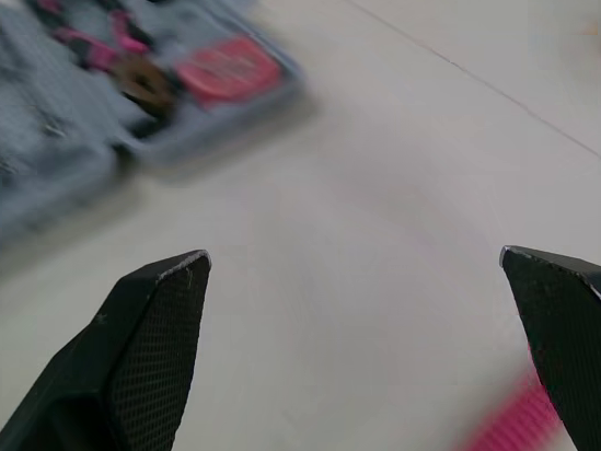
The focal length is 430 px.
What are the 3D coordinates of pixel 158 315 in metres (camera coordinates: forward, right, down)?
(0.071, -0.023, 0.015)

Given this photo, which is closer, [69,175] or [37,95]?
[69,175]

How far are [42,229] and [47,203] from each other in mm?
13

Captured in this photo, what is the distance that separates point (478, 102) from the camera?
0.283m

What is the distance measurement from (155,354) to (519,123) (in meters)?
0.278

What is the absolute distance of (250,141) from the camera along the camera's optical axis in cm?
25.3

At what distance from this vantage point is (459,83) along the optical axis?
0.293 meters

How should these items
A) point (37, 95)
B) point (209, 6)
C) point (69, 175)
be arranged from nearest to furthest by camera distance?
point (69, 175) < point (37, 95) < point (209, 6)

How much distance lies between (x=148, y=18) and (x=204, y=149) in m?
0.132

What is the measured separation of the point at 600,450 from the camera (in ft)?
0.212

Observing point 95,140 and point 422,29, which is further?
point 422,29

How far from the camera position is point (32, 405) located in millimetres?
57

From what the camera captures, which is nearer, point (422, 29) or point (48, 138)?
point (48, 138)

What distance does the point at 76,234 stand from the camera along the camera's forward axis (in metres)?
0.216

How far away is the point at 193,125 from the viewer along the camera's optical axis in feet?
0.808

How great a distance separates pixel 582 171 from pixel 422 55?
137 millimetres

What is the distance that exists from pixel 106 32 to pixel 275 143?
0.491 feet

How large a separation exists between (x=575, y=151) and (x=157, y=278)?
0.277m

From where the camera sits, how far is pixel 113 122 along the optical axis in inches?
9.61

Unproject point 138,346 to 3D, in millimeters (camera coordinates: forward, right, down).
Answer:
(64, -24, 18)

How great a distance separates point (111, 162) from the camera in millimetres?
228

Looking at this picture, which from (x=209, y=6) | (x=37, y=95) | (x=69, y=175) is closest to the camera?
(x=69, y=175)

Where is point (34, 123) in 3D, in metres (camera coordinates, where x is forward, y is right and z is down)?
(0.245, -0.149, -0.057)
